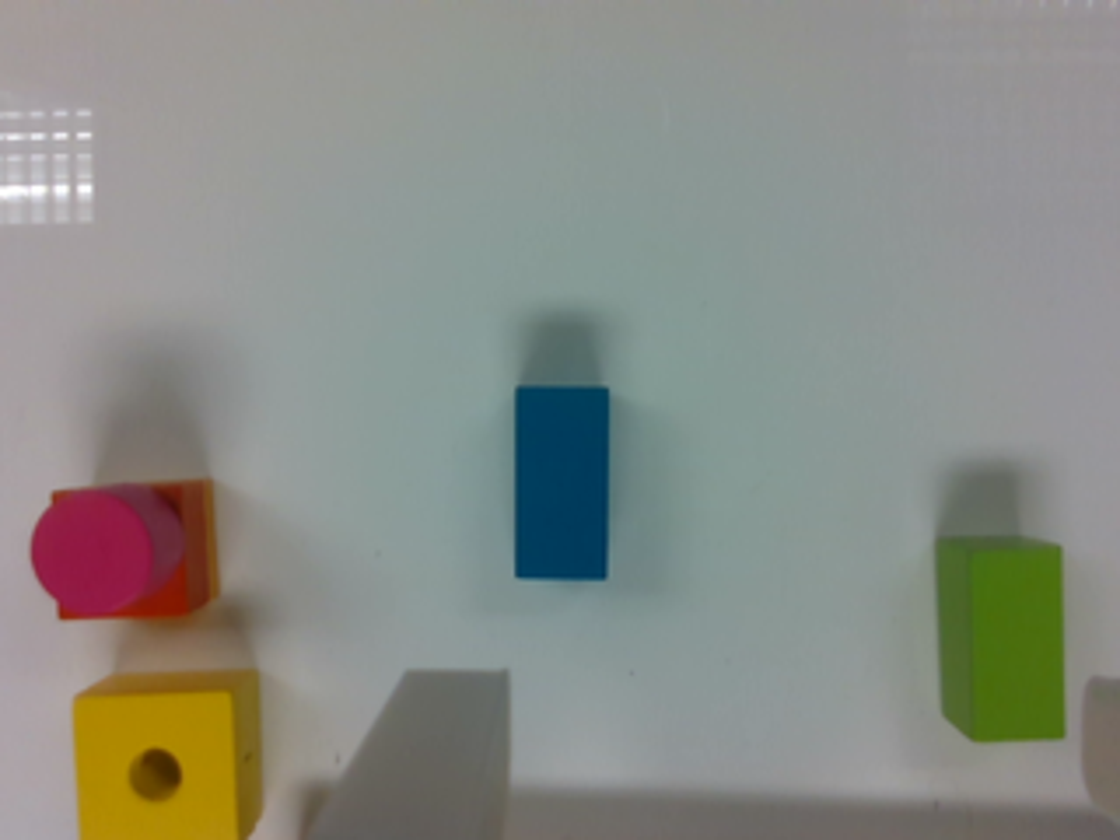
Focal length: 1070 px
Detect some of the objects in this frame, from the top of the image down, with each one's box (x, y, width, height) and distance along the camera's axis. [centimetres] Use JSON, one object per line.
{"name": "blue rectangular block", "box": [514, 385, 95, 196], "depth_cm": 32.7}
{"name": "orange block", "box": [60, 480, 160, 140], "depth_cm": 33.8}
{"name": "pink cylinder", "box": [32, 483, 154, 133], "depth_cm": 30.4}
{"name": "green rectangular block", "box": [938, 539, 130, 203], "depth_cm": 32.5}
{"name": "yellow block with hole", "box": [74, 672, 188, 168], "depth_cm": 34.5}

